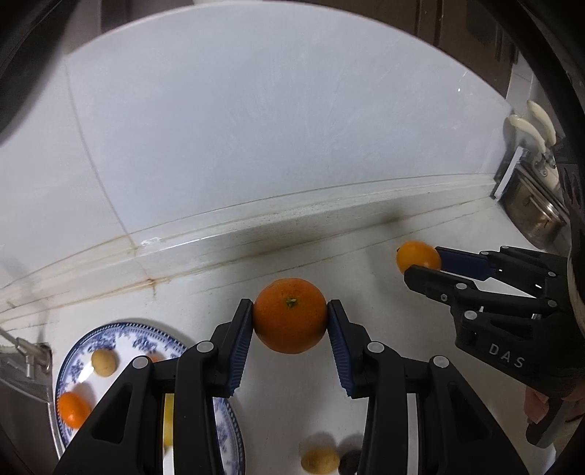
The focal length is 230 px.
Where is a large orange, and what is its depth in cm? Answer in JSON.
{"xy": [290, 314], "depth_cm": 10.0}
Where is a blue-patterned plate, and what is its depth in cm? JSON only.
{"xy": [110, 338], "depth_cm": 15.8}
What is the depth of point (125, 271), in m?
0.19
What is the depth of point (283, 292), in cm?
10.6
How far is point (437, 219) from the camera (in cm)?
30.8
